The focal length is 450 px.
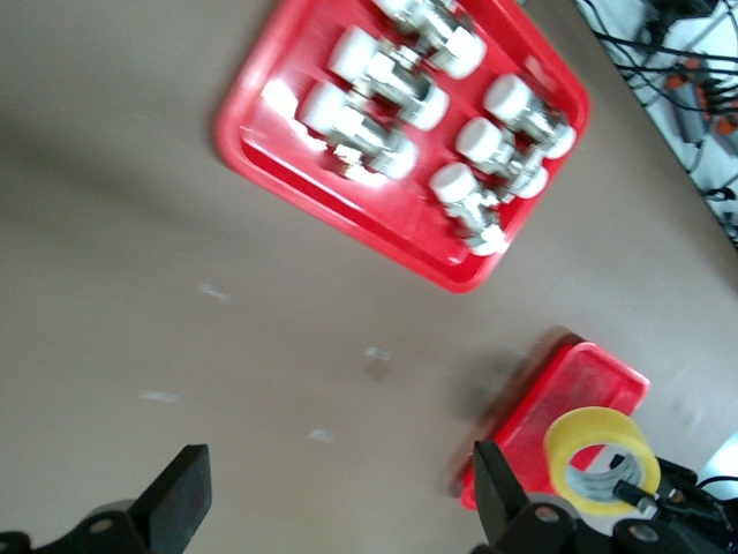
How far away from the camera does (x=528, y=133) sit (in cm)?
47.0

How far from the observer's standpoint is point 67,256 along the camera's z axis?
0.376 m

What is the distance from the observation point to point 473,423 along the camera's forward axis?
2.224 feet

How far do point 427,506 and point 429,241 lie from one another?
0.458m

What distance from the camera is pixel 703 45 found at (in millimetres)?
549

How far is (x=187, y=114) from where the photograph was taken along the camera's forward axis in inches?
14.48

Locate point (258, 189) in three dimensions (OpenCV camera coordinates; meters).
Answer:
(-0.106, -0.086, 0.416)

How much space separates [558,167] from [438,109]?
0.582 ft

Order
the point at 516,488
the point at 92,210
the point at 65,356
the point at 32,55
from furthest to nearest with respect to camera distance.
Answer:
1. the point at 65,356
2. the point at 92,210
3. the point at 32,55
4. the point at 516,488

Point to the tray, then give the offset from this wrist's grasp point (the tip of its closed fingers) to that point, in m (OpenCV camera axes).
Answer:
[577, 382], offset (0.341, 0.100, 0.555)

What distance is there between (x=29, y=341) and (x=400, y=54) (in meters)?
0.415

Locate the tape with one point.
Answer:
(567, 443)

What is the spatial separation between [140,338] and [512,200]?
0.419m

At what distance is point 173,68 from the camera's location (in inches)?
13.82

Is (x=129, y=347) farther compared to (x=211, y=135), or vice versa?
(x=129, y=347)

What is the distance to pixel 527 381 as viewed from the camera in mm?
688

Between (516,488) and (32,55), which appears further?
(32,55)

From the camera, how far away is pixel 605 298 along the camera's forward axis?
2.242 ft

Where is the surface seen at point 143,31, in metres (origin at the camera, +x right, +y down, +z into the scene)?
(-0.173, -0.189, 0.334)
